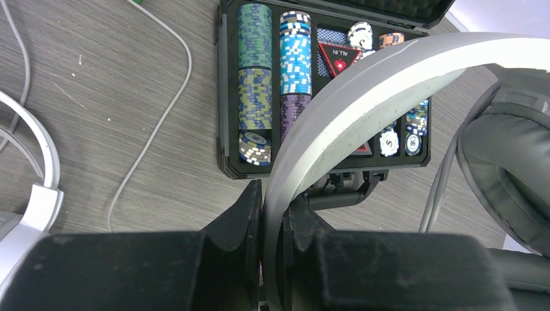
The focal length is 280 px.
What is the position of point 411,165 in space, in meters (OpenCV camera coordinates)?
(0.209, 0.013, 0.428)

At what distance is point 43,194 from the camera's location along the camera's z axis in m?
0.243

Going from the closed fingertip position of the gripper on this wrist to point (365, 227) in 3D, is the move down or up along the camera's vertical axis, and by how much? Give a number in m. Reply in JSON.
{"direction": "down", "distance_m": 0.098}

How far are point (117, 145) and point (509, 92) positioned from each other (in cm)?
33.7

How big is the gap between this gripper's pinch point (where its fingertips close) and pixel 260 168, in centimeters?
17.6

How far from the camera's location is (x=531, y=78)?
101 millimetres

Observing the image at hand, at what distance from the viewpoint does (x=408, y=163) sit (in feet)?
1.396

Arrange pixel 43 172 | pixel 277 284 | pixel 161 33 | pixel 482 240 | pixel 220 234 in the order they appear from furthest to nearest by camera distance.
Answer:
pixel 482 240 > pixel 161 33 > pixel 43 172 > pixel 277 284 > pixel 220 234

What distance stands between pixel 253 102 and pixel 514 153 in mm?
231

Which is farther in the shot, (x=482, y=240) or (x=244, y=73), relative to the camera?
(x=482, y=240)

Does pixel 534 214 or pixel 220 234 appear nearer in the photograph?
pixel 220 234

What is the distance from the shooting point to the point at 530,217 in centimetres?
13.4

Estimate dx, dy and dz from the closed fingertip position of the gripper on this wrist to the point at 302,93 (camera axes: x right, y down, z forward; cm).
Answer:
(3.5, -9.2, 17.6)

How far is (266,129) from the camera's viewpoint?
32.3 centimetres

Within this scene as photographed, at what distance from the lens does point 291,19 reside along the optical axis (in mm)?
322

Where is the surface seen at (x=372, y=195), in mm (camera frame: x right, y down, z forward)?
(162, 64, 465)

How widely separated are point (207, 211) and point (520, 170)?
310mm

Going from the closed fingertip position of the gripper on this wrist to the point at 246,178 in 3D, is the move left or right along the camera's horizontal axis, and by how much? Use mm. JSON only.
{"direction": "left", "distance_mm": 32}

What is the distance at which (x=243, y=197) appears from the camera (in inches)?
4.75

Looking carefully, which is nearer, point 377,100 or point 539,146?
point 377,100

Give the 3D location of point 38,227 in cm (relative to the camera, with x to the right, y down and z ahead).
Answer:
(-20.4, 6.0, 23.9)

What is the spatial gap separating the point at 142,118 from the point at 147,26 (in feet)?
0.346

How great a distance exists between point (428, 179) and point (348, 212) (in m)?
0.189

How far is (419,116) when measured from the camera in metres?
0.412

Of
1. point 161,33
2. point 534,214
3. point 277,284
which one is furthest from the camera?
point 161,33

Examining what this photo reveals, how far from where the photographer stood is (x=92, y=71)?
0.299m

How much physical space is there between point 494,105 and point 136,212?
33.7cm
